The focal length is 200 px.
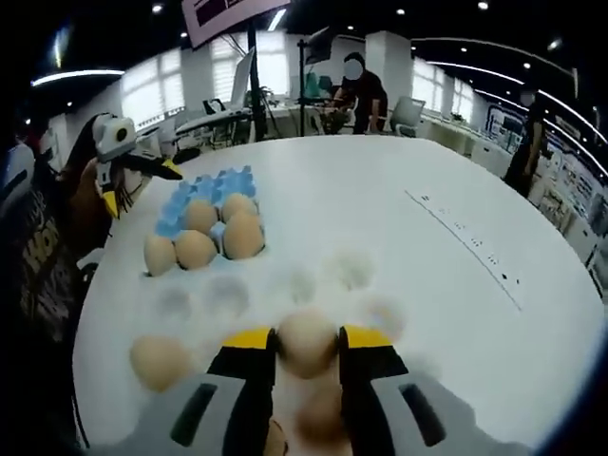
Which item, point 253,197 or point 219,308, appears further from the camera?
point 253,197

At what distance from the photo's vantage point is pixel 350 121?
2.427m

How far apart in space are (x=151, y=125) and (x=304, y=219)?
4.591 meters

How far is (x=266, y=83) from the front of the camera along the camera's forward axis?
299.7cm

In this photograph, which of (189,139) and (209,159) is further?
(189,139)

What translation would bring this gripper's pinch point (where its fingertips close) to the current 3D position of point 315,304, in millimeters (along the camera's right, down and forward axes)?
(-5, -3, 17)

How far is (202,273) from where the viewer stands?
0.524ft

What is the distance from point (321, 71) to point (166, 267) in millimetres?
4398

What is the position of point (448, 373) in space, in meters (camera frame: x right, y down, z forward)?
(0.115, 0.113, 0.102)

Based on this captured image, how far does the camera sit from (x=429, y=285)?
176 mm

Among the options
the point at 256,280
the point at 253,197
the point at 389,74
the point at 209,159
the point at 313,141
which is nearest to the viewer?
the point at 256,280

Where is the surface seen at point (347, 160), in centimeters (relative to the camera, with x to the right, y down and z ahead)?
(9.6, -17.8, 45.1)

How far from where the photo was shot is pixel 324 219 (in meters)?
0.264

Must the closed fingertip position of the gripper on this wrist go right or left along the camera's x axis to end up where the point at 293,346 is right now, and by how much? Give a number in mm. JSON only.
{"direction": "left", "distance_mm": 19}

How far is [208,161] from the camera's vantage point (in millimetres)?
497

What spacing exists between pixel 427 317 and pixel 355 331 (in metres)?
0.103

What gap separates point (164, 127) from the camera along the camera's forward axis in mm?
2758

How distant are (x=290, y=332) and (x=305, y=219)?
0.594 ft

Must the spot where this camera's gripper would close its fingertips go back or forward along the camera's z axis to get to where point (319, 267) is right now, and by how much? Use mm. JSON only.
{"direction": "forward", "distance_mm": 44}

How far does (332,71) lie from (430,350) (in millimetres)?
4539

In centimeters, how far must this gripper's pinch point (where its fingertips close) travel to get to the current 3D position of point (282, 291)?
4.0

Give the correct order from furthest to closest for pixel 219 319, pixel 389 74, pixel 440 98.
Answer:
pixel 440 98 → pixel 389 74 → pixel 219 319

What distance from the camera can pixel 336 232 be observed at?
243mm

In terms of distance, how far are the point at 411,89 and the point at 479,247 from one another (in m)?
4.746

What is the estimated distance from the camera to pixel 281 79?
3.027 metres

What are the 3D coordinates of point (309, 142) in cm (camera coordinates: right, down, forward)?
(0.7, -29.2, 58.6)

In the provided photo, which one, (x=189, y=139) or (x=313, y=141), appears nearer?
(x=313, y=141)
